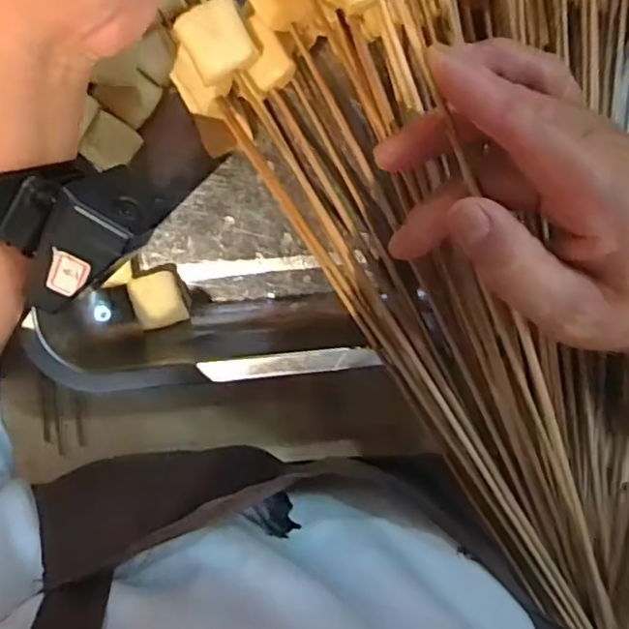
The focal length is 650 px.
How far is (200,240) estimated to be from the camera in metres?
0.35

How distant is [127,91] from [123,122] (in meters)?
0.01

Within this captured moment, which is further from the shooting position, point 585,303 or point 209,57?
point 209,57

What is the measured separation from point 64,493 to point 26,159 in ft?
0.49

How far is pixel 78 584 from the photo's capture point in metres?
0.24

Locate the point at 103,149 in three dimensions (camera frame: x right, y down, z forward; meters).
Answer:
(-0.108, -0.084, 0.329)

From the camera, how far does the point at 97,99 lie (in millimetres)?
324

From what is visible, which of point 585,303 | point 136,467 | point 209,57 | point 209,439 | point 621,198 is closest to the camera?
point 621,198

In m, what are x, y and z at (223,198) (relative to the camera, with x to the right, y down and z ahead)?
(-0.049, -0.063, 0.349)

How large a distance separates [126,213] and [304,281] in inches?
5.37

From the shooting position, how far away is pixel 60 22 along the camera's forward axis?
0.654 feet

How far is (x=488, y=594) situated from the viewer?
26.7cm

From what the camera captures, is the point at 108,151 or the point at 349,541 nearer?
the point at 349,541

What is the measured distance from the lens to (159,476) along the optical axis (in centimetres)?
30.4

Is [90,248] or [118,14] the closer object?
[118,14]

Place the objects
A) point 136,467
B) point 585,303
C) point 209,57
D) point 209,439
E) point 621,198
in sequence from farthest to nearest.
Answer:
point 209,439
point 136,467
point 209,57
point 585,303
point 621,198

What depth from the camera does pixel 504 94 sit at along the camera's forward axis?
203 millimetres

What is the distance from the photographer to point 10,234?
247 millimetres

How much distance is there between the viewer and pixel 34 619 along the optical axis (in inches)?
8.64

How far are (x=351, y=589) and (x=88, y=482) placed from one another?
130 millimetres

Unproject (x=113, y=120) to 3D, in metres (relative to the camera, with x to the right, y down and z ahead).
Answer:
(-0.102, -0.098, 0.327)

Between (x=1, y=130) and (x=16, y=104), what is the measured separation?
0.42 inches

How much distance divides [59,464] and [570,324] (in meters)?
0.29
